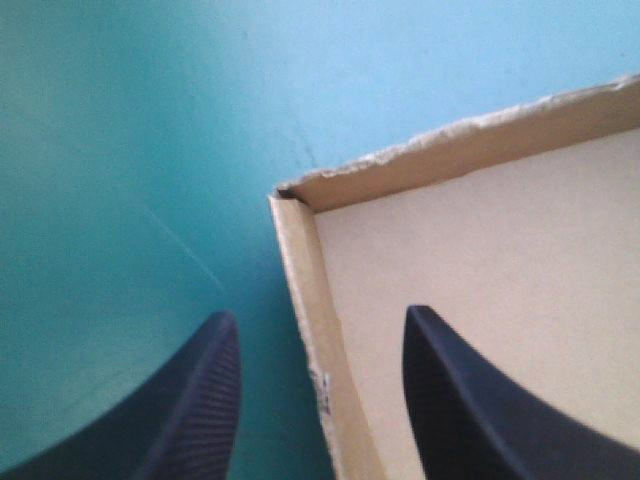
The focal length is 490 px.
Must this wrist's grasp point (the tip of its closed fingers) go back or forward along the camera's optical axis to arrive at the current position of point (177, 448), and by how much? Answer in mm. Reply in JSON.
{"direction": "back", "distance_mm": 49}

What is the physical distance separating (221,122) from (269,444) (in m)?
0.176

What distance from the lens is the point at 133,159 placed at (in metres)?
0.278

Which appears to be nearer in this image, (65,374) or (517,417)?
(517,417)

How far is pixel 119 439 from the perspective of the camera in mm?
68

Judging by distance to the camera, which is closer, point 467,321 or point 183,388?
point 183,388

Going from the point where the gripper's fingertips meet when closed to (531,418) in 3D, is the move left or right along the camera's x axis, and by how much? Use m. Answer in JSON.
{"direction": "right", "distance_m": 0.029}

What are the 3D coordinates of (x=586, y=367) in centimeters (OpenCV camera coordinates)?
(14.0, 7.9, 25.8)

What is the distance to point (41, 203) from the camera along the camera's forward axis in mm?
279

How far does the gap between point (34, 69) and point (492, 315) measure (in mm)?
287

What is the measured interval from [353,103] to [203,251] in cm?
11.6

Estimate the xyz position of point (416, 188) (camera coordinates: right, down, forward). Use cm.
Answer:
(5.4, -1.5, 26.6)

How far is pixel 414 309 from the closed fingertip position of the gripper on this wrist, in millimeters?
24

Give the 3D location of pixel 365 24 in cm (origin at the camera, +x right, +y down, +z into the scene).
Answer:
(2.7, -10.6, 27.5)

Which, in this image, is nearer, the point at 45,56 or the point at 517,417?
the point at 517,417

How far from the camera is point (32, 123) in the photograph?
0.282m

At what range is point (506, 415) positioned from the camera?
0.073 m

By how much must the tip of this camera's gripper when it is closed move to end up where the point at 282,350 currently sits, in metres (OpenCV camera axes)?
(-0.020, 0.041, 0.146)

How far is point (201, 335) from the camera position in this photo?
0.102 meters

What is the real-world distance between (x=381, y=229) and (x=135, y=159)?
0.466 feet

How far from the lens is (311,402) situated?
0.869ft

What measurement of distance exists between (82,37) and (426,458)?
0.281 meters

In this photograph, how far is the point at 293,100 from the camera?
0.901 feet

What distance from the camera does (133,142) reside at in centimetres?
27.8

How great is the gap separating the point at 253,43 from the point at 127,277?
0.147 metres
